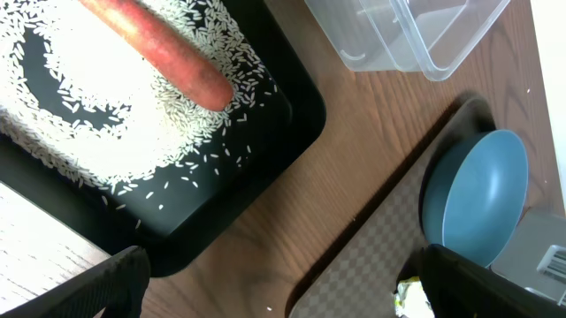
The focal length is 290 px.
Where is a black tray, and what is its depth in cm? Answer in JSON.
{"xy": [178, 230], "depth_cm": 23.2}
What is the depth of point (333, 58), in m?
0.278
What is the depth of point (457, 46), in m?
0.227
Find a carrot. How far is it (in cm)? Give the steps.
Position in the image: (154, 39)
Edge pixels: (147, 59), (174, 30)
Apparent size = sqrt((174 - 147)^2 + (59 - 30)^2) = 40 px
Physical size: about 2.7 cm
Depth = focal length * physical size / apparent size = 290 * 2.7 / 40 = 19.6 cm
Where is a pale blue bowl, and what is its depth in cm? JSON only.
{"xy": [476, 186], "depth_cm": 42.8}
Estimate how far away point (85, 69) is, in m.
0.186
